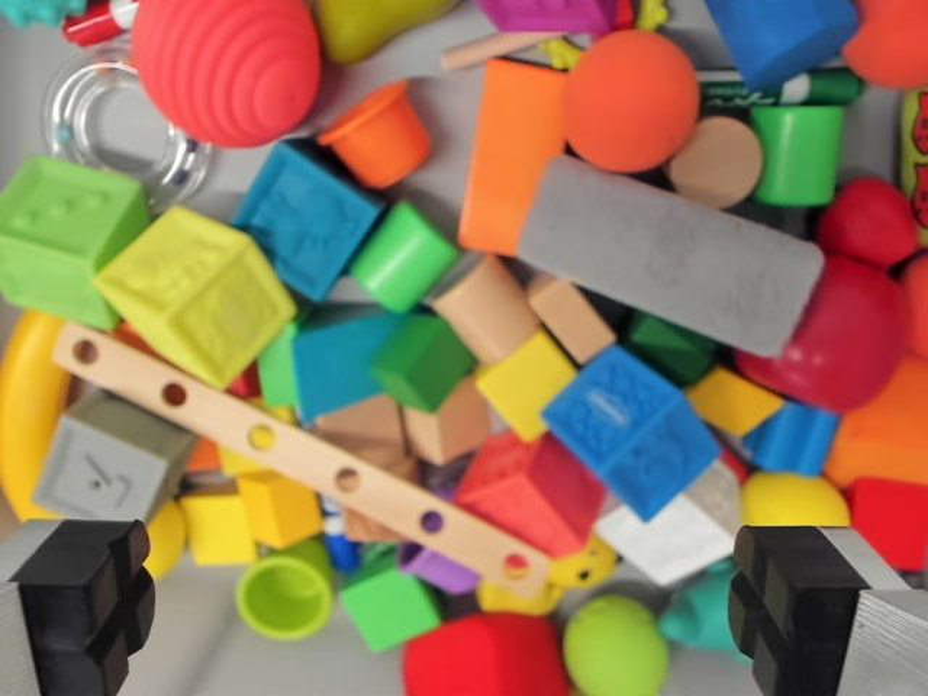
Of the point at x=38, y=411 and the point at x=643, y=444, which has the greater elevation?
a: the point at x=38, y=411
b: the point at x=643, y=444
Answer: b: the point at x=643, y=444
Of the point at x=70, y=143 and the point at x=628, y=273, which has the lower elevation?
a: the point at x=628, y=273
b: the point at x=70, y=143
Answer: b: the point at x=70, y=143
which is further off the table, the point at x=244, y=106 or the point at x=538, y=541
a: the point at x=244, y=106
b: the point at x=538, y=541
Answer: a: the point at x=244, y=106
